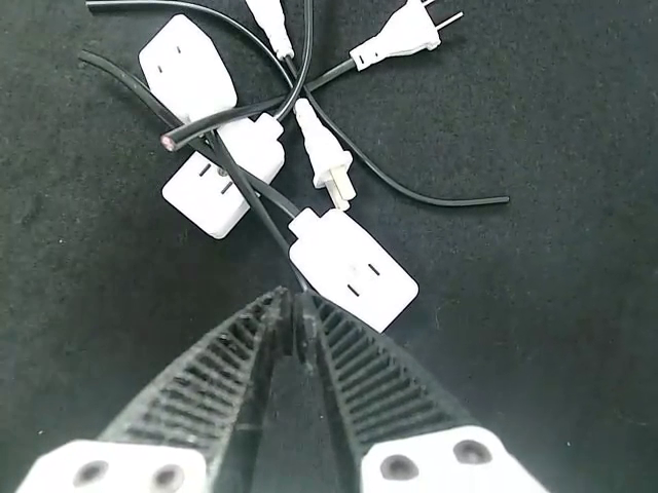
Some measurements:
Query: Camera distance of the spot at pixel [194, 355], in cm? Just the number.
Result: 10.1
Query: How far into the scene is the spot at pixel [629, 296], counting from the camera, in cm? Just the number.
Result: 20.2
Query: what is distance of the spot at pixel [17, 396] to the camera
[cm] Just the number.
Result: 19.8
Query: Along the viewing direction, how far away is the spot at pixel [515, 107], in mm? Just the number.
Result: 215
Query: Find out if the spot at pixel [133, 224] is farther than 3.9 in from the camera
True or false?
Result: true
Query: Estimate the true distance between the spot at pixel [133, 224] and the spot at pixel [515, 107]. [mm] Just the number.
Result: 181
